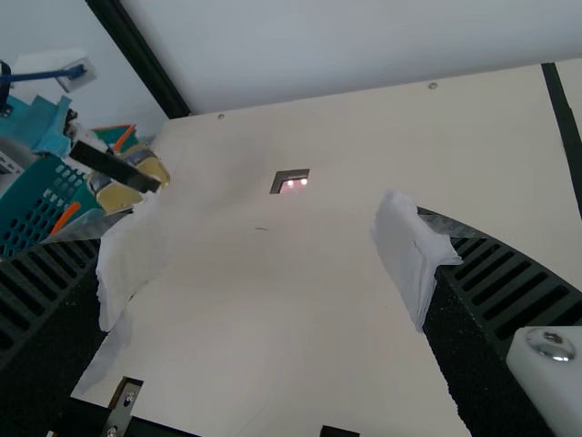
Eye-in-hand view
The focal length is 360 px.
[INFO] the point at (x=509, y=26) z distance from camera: 0.578 meters
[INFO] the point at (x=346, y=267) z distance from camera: 0.467 meters
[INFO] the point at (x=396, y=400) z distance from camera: 0.358 meters
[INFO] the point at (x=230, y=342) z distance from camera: 0.460 meters
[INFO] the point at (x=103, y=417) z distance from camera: 0.458 meters
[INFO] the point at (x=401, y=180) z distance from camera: 0.519 meters
